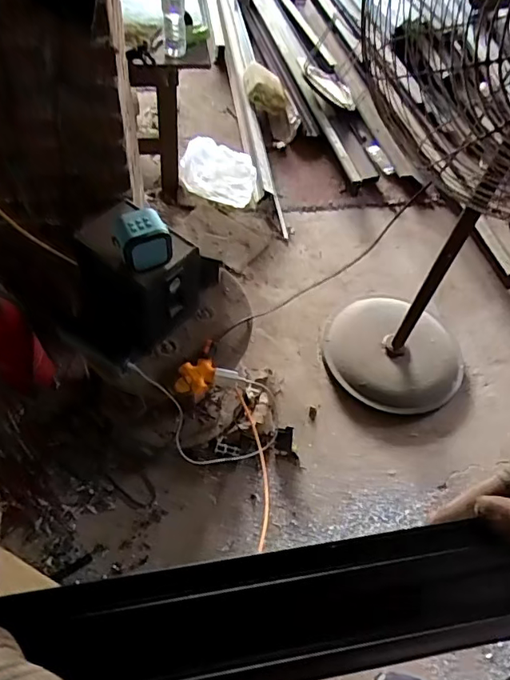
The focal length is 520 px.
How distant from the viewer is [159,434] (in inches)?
53.21

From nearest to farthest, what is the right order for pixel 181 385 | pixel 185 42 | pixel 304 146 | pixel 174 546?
pixel 181 385 → pixel 174 546 → pixel 185 42 → pixel 304 146

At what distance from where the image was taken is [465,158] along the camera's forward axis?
3.046 feet

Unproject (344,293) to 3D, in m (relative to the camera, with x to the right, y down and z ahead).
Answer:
(0.294, -0.154, 1.718)

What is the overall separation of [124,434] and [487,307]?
4.174ft

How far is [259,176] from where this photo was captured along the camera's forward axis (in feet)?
6.137

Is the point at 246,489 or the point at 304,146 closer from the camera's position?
the point at 246,489

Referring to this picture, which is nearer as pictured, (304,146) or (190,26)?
(190,26)

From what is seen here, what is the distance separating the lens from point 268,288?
1.693 m

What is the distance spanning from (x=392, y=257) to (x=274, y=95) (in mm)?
970

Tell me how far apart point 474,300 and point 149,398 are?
124.7cm

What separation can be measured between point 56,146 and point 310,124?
1.331 m

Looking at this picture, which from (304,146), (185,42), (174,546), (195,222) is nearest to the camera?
(174,546)

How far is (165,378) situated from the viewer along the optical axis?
111.8 centimetres

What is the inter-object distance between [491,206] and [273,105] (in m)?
1.487

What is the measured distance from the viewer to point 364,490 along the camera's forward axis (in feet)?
4.401

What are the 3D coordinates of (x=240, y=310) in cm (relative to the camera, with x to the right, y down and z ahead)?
(-3.4, -7.0, 120.8)

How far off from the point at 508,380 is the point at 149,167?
139.4 cm

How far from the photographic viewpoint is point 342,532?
1.275 metres

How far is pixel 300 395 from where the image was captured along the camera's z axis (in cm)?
147.4

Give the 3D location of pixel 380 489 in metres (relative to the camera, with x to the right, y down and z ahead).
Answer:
(0.324, 0.386, 1.347)

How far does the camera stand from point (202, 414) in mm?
1377

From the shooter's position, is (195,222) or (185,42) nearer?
(185,42)
